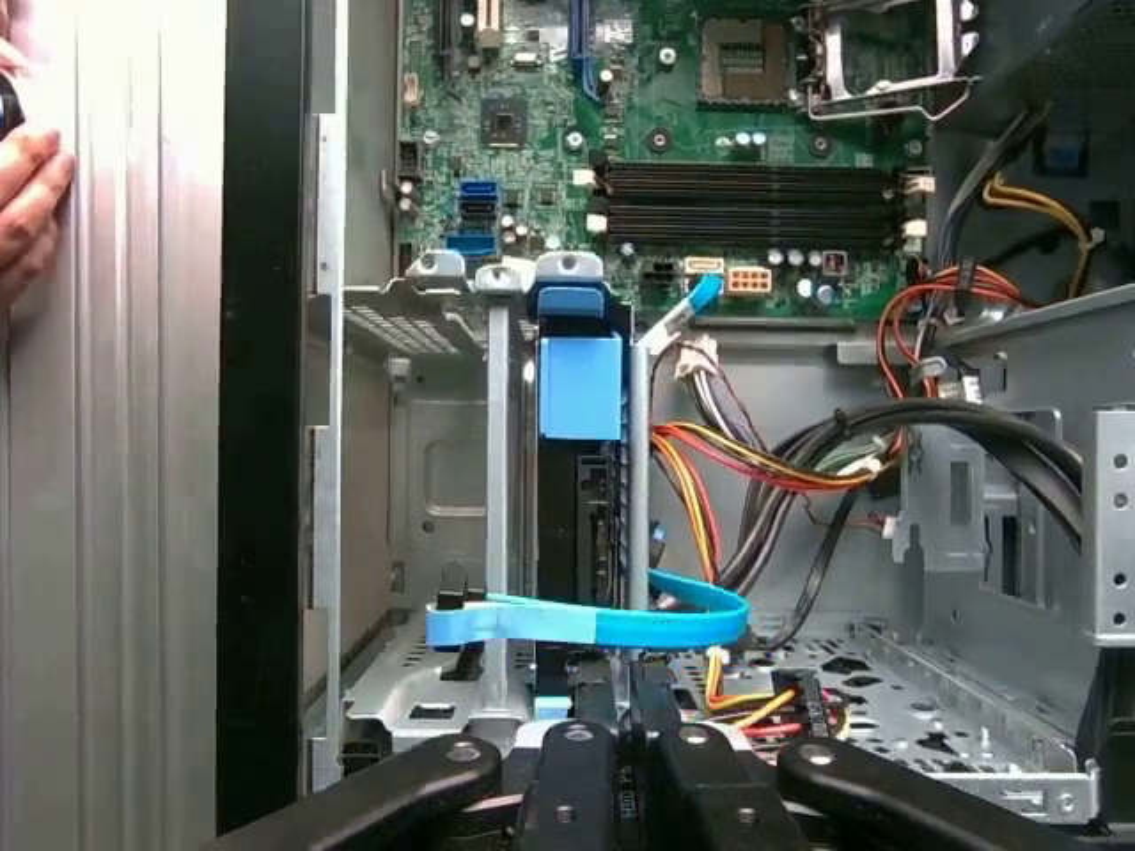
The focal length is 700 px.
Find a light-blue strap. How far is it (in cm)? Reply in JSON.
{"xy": [522, 619], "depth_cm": 16.9}
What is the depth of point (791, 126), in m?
0.323
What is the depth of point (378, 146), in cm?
29.1
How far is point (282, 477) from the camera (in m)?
0.163
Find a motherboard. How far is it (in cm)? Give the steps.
Location: (641, 133)
Edges: (400, 149), (923, 162)
Apparent size = √((923 - 400)² + (162 - 149)²) = 523 px
Physical size ≈ 24.0 cm
Distance = focal length × physical size / apparent size = 700 × 24.0 / 523 = 32.1 cm
